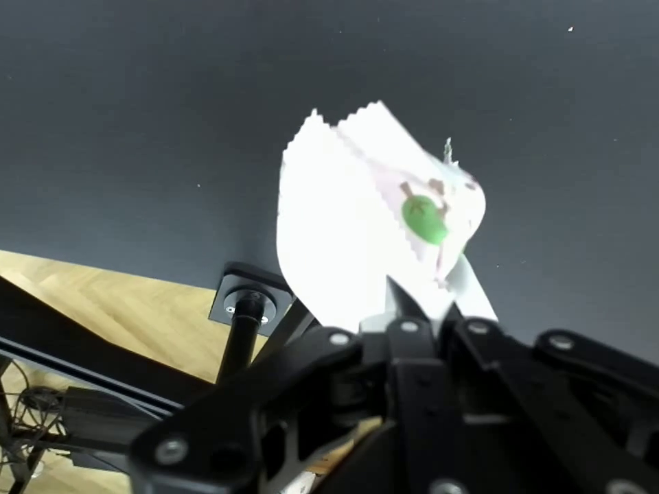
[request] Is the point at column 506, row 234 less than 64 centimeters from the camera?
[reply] Yes
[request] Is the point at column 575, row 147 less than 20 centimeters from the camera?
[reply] No
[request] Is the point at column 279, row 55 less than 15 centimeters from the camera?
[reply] No
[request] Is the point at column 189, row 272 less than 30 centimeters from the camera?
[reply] No
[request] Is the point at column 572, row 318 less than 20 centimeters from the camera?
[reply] No
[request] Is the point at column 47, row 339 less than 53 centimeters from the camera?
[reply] Yes
